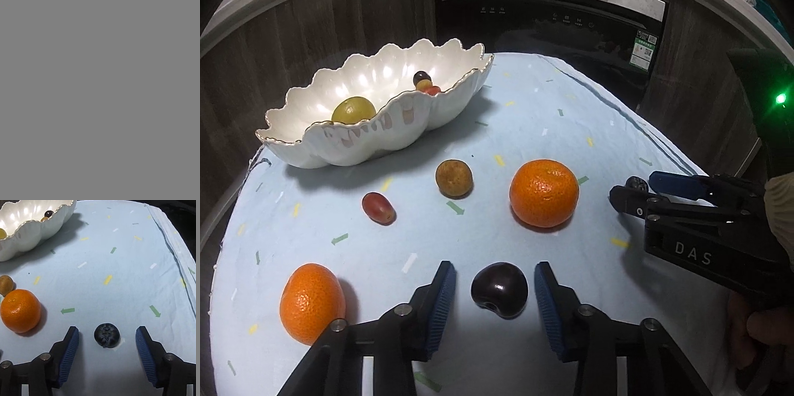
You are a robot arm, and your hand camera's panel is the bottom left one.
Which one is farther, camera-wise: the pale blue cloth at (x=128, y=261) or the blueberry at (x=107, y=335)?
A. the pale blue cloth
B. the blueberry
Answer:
A
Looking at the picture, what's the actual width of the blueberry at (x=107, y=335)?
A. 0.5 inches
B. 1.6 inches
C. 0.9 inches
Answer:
C
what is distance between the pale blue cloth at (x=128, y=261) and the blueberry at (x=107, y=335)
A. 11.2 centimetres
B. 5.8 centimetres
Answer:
A
